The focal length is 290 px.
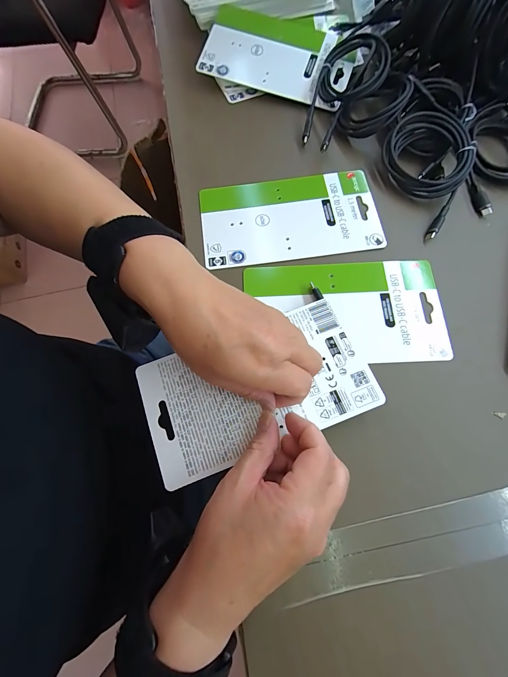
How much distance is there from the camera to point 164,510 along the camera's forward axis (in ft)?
0.758

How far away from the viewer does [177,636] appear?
155 mm

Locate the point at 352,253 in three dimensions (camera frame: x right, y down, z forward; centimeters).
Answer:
(9.7, -8.3, 28.8)

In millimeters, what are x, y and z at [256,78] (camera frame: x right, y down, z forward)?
(3, -310, 348)

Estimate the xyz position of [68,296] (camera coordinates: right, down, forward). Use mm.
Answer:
(-708, -159, 1111)

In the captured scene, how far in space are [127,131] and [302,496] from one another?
1757mm

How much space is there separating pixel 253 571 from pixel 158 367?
156 millimetres

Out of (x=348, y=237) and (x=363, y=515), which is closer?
(x=363, y=515)

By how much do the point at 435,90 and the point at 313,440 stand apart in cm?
38.7

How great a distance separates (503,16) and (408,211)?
0.629 ft

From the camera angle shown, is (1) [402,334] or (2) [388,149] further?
(2) [388,149]

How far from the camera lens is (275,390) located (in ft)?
0.640

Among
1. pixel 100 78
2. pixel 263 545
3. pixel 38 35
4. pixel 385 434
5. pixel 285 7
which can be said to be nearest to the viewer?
pixel 263 545

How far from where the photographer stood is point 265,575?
15.9 centimetres

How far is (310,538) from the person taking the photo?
15.8cm

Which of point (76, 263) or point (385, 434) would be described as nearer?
point (385, 434)

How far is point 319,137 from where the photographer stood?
1.109 feet

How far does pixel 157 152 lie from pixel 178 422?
696 millimetres

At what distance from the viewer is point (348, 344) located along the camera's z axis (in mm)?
245

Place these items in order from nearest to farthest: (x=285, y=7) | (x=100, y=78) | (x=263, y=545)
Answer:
(x=263, y=545) → (x=285, y=7) → (x=100, y=78)

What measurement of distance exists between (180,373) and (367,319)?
0.172 m

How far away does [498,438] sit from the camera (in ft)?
0.768

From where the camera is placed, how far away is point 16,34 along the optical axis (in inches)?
35.65
